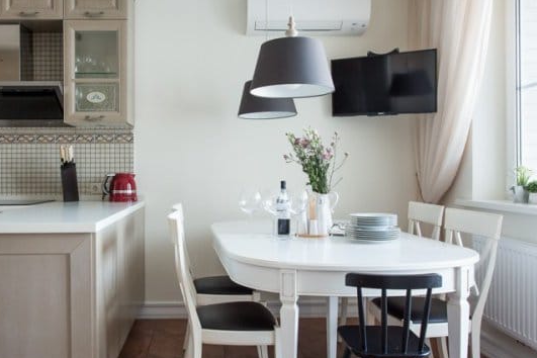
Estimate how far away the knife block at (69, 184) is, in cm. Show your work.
Edge pixels: (67, 161), (71, 202)
Actual size: about 29.2 cm
Size in the image = sqrt((71 - 67)^2 + (202 - 161)^2) = 41 px
Focal length: about 480 px
Depth = focal length * actual size / size in the image = 480 * 29.2 / 41 = 341.9 cm
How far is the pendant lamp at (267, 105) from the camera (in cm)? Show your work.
Edge pixels: (237, 112), (297, 112)
Actual size: about 37.8 cm
Size in the image = 297 - 237 = 60 px
Depth = focal length * actual size / size in the image = 480 * 37.8 / 60 = 302.4 cm
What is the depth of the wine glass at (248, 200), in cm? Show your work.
Edge pixels: (250, 190), (250, 215)
Actual size: about 15.8 cm
Size in the image = 215 - 190 = 25 px
Depth = focal length * actual size / size in the image = 480 * 15.8 / 25 = 303.4 cm
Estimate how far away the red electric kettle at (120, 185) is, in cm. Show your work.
Edge pixels: (102, 187), (137, 187)
Actual size: about 24.4 cm
Size in the image = 137 - 102 = 35 px
Depth = focal length * actual size / size in the image = 480 * 24.4 / 35 = 334.6 cm
